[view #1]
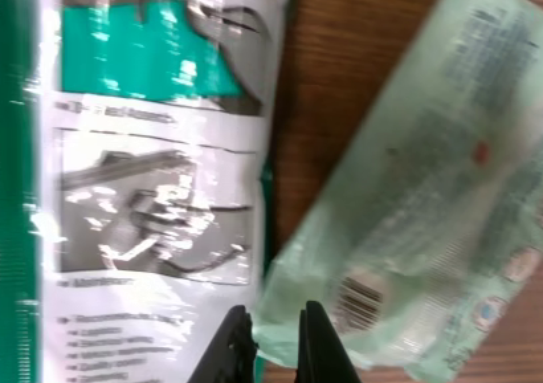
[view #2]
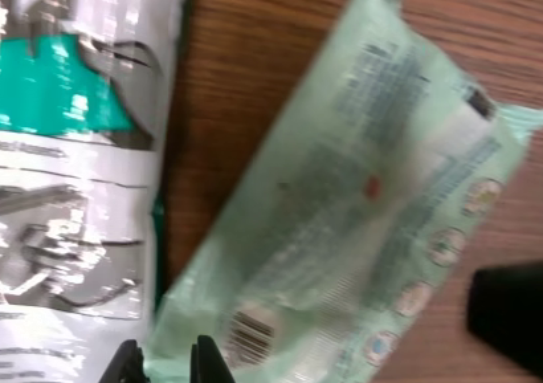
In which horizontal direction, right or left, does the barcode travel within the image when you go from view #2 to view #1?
right
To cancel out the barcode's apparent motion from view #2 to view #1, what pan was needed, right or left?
right
